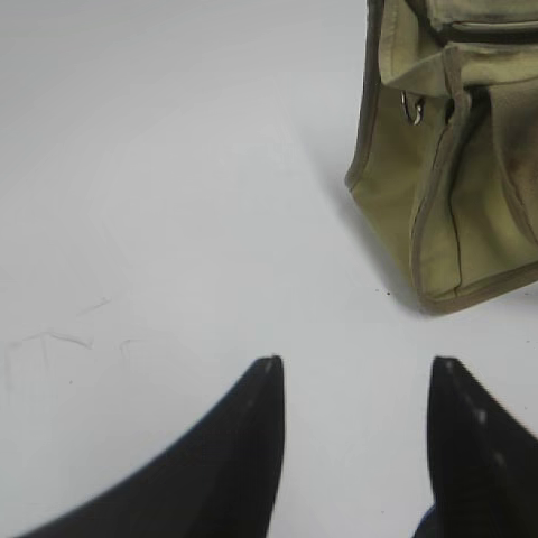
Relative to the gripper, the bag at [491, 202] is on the right.
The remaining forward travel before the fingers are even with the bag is 22 centimeters.
